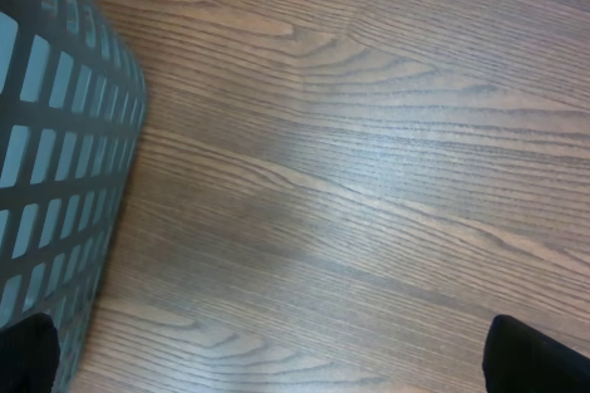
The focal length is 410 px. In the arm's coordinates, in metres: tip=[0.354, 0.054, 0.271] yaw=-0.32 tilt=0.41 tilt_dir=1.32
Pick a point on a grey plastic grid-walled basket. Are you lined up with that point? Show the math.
Grey plastic grid-walled basket: at (25, 192)
Going straight down, the gripper lands at: (272, 216)
Error right in the image ≈ -0.108 m
Error up in the image ≈ 0.028 m
Image right, in the arm's axes = (cos(yaw), sin(yaw)) = (cos(-0.32), sin(-0.32)) = (0.949, -0.315)
Image up, in the arm's axes = (-sin(yaw), cos(yaw)) = (0.315, 0.949)
Move = error right × image right + error up × image up = -0.108 × (0.949, -0.315) + 0.028 × (0.315, 0.949) = (-0.094, 0.061) m
New position = tip + move = (0.354, 0.054) + (-0.094, 0.061) = (0.260, 0.115) m
Length of the move = √((-0.094)² + 0.061²) = 0.112 m
Lined up (within 0.02 m)? 0.112 ≥ 0.02, so no
